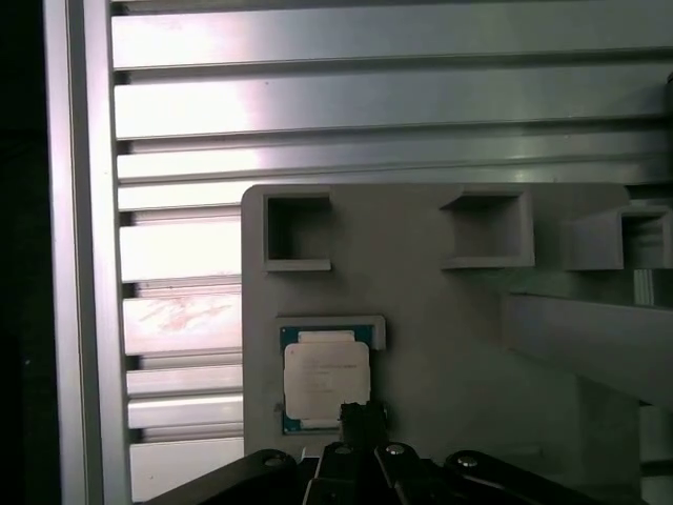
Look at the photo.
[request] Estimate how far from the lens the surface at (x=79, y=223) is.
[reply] 229mm.
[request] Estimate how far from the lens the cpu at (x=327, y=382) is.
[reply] 209mm.
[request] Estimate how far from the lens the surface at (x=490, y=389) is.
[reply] 227mm.
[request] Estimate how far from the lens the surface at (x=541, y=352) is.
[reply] 193mm.
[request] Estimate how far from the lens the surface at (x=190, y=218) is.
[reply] 233mm.
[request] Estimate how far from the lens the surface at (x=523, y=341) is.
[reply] 209mm.
